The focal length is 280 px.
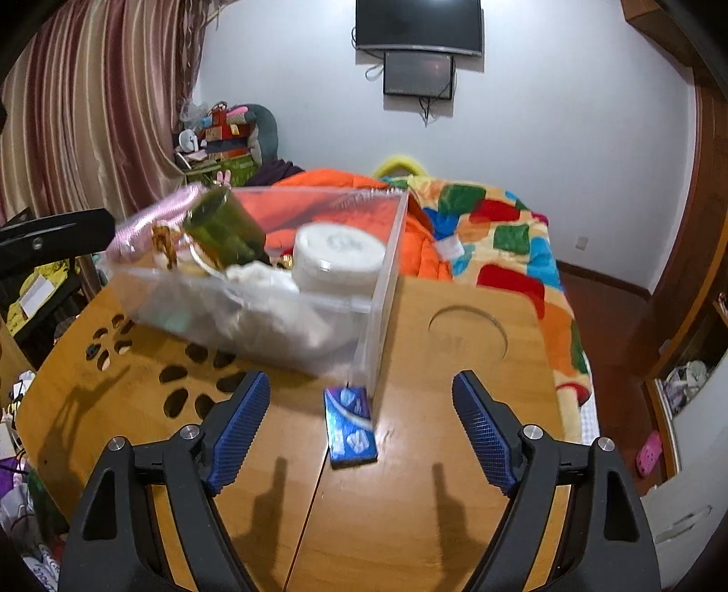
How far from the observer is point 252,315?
0.155 meters

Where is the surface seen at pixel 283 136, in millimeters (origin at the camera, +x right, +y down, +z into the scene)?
(-521, -1151, 1657)

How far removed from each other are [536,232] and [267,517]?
2.430ft

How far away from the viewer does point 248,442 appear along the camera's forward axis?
8.4 centimetres

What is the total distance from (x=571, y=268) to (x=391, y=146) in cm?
150.5

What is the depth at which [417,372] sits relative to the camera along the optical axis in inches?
7.57

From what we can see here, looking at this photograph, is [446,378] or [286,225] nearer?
[446,378]

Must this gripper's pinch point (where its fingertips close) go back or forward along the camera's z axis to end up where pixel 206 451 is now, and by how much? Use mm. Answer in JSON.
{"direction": "back", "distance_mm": 67}

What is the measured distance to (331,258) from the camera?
0.560ft

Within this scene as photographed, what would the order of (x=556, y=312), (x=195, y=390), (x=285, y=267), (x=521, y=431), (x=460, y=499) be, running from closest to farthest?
(x=521, y=431) < (x=460, y=499) < (x=195, y=390) < (x=285, y=267) < (x=556, y=312)

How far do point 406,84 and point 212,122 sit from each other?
1.234 metres

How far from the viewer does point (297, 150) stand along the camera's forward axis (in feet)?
5.591

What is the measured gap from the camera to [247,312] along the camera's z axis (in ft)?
0.508

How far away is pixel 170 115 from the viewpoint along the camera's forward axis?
4.363ft

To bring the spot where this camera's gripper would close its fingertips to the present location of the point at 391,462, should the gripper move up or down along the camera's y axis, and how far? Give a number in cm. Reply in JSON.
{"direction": "down", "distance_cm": 5.5}

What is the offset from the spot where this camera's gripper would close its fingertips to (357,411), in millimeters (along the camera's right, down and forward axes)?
(-2, 29, 31)

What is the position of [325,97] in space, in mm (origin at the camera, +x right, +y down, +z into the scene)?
(-212, -1308, 1437)

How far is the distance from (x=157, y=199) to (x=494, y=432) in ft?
6.989

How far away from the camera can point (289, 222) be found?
0.281 m

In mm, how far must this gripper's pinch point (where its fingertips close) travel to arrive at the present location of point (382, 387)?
59

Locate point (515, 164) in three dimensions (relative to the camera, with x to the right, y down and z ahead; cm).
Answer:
(94.8, -83.5, 135.6)

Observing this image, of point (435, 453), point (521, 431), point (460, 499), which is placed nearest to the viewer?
point (521, 431)

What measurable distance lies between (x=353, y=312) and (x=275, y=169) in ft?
3.637

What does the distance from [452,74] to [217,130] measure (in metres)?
1.452

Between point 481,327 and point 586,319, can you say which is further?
point 586,319

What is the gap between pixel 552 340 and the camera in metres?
0.406

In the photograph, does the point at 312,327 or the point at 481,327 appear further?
the point at 481,327
